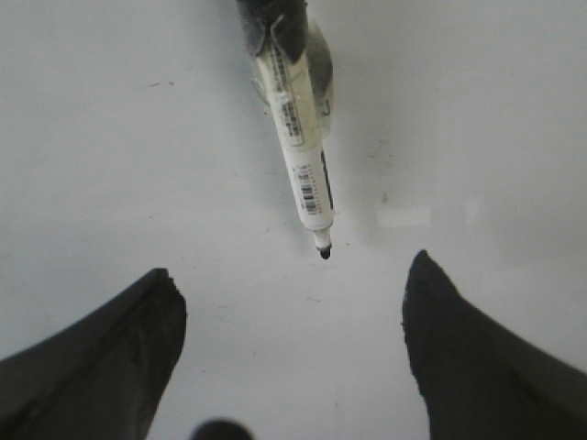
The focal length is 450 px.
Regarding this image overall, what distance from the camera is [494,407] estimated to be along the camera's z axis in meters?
0.078

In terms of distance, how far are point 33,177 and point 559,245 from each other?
0.800ft

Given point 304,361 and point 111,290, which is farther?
point 304,361

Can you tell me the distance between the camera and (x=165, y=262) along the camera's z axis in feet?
0.715

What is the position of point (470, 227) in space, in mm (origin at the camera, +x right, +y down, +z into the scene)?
(83, 13, 214)

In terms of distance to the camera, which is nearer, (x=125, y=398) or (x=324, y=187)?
(x=125, y=398)

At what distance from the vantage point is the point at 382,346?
0.862 ft

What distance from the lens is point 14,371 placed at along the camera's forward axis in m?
0.072

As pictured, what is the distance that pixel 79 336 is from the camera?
3.30 inches

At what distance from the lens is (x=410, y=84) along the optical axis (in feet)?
0.569

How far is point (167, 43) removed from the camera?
0.161 metres

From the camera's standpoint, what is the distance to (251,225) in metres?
0.208

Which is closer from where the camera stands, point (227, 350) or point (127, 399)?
point (127, 399)

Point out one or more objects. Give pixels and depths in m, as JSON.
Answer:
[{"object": "whiteboard", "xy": [111, 137], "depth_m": 0.180}, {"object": "white marker", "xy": [303, 156], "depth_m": 0.162}]

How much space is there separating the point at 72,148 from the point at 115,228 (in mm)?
42

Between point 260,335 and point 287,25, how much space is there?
6.82 inches

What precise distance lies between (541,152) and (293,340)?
159mm

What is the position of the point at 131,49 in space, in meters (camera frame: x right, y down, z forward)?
(-0.058, -0.053, 0.161)
